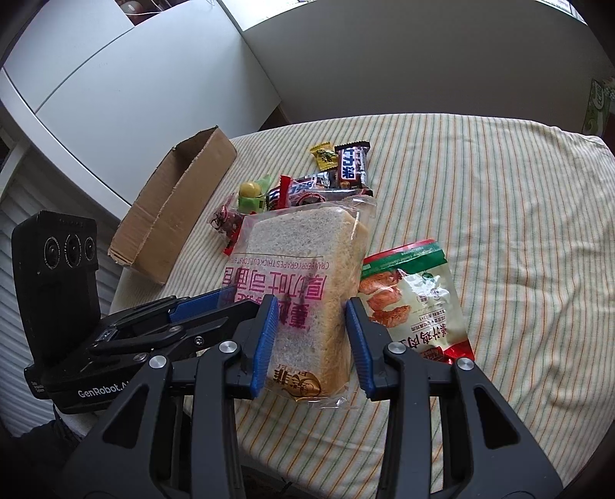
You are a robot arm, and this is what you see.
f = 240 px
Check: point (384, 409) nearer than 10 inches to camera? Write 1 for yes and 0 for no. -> 1
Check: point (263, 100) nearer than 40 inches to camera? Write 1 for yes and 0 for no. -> 1
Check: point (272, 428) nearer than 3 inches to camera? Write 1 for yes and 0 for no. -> 0
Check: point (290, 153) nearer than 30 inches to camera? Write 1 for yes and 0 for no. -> 1
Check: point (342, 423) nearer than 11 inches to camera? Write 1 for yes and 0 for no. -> 1
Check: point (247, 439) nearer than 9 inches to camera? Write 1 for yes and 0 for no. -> 1
